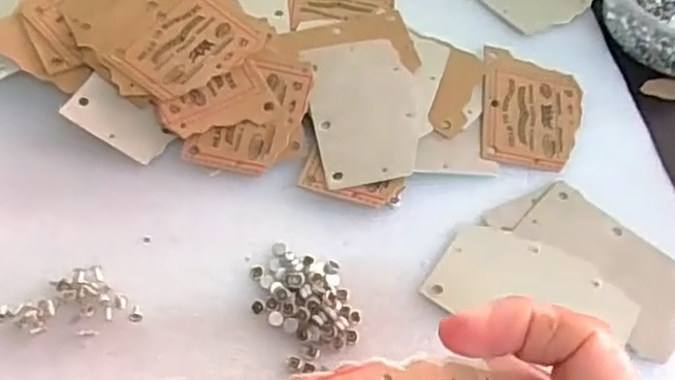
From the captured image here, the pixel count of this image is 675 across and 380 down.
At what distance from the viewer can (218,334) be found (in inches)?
11.73

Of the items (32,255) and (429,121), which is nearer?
(32,255)

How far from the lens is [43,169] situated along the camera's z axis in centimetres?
33.8

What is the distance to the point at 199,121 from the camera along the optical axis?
0.345 metres

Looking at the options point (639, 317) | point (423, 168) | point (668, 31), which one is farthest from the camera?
point (668, 31)

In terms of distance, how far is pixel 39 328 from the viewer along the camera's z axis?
29.3cm

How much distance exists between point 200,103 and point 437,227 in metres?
0.133

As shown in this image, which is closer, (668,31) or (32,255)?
(32,255)

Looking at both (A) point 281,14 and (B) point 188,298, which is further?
(A) point 281,14

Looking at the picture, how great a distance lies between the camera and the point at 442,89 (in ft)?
1.208

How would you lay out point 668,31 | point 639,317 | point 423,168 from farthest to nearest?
point 668,31, point 423,168, point 639,317

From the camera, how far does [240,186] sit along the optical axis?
33.9 cm

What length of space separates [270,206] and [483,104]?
128 millimetres

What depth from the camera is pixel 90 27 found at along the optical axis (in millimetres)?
359

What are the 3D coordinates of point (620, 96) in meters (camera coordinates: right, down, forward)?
(0.159, -0.052, 0.386)

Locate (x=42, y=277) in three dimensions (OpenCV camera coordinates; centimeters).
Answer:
(-13.2, 3.9, 30.8)

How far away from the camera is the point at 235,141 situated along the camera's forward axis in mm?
346

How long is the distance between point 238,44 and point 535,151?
0.165m

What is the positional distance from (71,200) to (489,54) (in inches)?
9.38

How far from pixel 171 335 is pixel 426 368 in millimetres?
141

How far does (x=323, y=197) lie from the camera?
33.5 centimetres

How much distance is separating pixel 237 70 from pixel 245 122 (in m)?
0.029

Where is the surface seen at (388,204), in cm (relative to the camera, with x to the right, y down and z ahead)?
(2.5, 0.7, 33.4)
